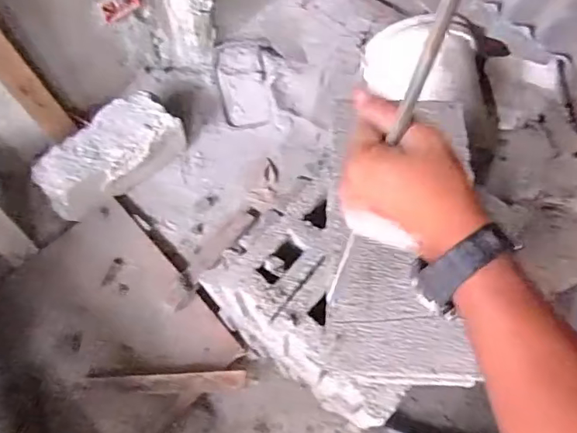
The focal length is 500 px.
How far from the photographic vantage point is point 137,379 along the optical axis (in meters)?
1.227

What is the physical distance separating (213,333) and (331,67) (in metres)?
0.870

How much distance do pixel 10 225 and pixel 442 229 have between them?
44.31 inches

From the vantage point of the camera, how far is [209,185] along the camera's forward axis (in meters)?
1.422

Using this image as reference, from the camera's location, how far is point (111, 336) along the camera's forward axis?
124.4cm

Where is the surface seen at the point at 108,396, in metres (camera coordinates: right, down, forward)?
(-0.431, 0.431, 1.212)

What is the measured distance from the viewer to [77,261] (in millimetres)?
1311

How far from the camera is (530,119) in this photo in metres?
1.471

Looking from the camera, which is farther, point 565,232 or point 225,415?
point 565,232

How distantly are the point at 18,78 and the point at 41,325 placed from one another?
592 mm

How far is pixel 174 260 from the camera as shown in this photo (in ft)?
4.312

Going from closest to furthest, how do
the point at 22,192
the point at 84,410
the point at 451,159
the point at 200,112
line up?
the point at 451,159 → the point at 84,410 → the point at 22,192 → the point at 200,112

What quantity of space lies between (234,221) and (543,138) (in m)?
0.915

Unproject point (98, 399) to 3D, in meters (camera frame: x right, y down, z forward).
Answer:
(-0.452, 0.436, 1.204)

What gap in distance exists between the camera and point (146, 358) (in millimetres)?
1240

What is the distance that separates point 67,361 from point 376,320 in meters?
0.897

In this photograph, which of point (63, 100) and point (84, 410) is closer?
point (84, 410)

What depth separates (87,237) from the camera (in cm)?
132.3

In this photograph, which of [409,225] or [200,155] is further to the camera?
[200,155]

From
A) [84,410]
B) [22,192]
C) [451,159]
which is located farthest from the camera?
[22,192]

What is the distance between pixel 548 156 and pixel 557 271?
1.120 ft

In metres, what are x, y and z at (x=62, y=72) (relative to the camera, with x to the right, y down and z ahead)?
(-0.591, -0.376, 1.319)

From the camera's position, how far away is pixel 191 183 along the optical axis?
55.98 inches
